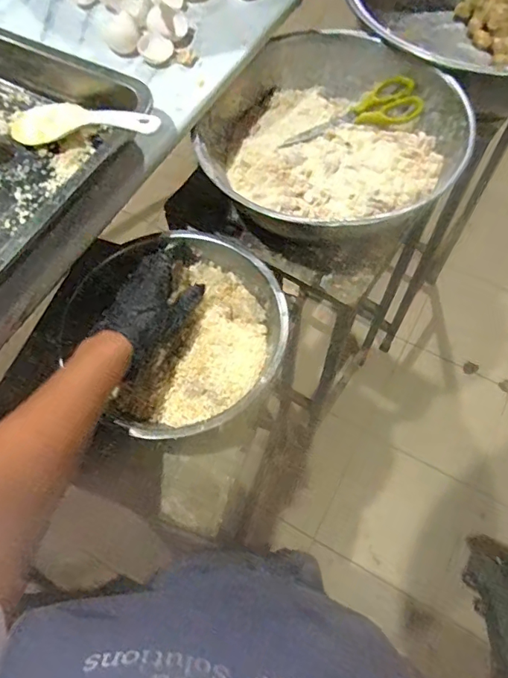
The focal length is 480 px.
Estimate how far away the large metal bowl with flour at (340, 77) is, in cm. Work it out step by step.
Opposite edges: (420, 62), (270, 234)
Real span parallel to the image plane: about 29.3 cm
Span in pixels = sqrt((420 - 270)^2 + (234 - 62)^2) = 228 px
Distance = focal length * real span / span in pixels = 480 * 29.3 / 228 = 61.7 cm
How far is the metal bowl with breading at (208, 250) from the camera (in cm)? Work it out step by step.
Opposite edges: (59, 335), (288, 335)
Real span parallel to the image plane: about 25.4 cm
Span in pixels = 288 - 59 = 229 px
Distance = focal length * real span / span in pixels = 480 * 25.4 / 229 = 53.2 cm
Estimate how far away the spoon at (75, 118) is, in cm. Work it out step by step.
Opposite edges: (9, 133), (158, 117)
Real span parallel to the image plane: about 15.3 cm
Span in pixels = sqrt((158 - 9)^2 + (133 - 117)^2) = 150 px
Distance = focal length * real span / span in pixels = 480 * 15.3 / 150 = 49.0 cm
